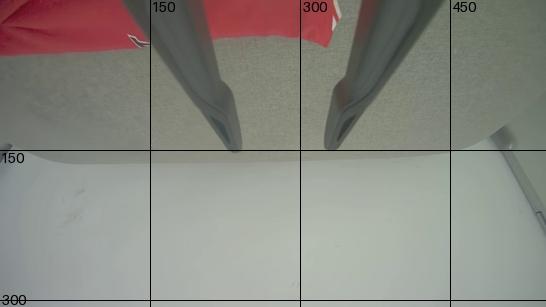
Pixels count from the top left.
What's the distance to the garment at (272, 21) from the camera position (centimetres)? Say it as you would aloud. twenty centimetres
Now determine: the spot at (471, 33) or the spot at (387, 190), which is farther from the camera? the spot at (387, 190)
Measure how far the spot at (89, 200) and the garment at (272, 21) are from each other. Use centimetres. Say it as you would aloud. eighty-four centimetres
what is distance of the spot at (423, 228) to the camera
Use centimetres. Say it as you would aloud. fifty-five centimetres
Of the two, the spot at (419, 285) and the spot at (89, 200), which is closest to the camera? the spot at (419, 285)
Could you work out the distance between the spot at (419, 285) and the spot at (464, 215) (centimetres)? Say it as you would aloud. twenty-four centimetres
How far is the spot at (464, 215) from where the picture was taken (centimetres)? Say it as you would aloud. fifty-five centimetres
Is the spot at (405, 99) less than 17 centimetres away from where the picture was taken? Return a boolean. false
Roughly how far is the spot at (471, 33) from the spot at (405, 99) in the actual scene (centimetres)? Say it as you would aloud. ten centimetres
